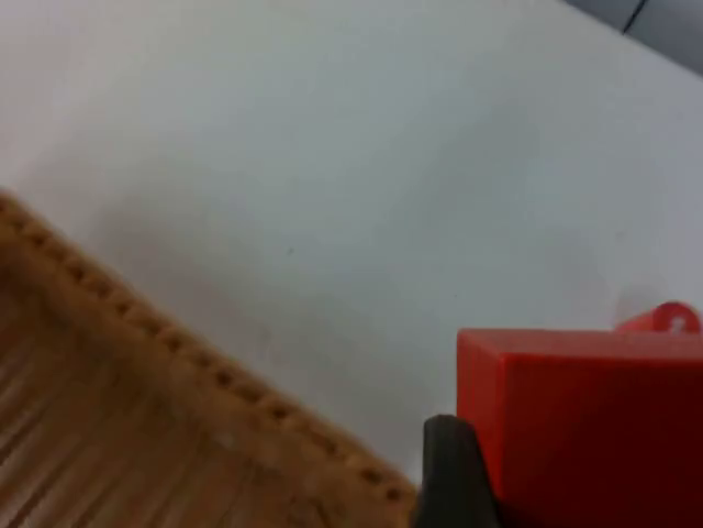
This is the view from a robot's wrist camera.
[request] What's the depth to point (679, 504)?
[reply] Approx. 9.1 cm.
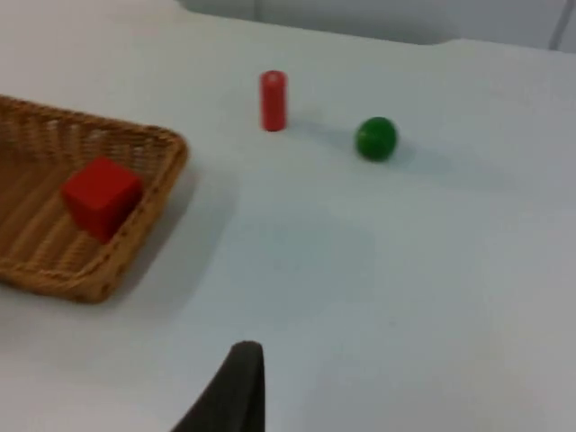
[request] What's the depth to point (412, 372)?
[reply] Approx. 40.9 cm.
